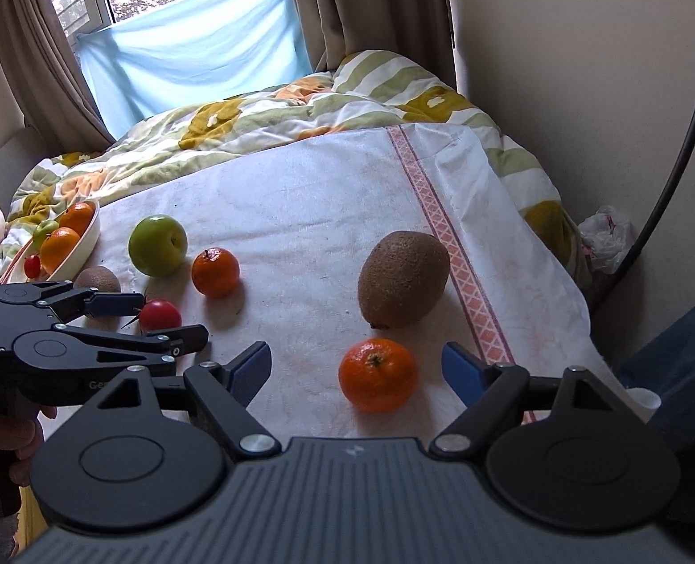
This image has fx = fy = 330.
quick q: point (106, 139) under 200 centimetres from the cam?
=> yep
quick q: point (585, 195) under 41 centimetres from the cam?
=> nope
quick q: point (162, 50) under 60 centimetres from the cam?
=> nope
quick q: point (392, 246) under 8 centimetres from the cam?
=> nope
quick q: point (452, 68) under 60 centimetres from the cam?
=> nope
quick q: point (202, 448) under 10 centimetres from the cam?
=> yep
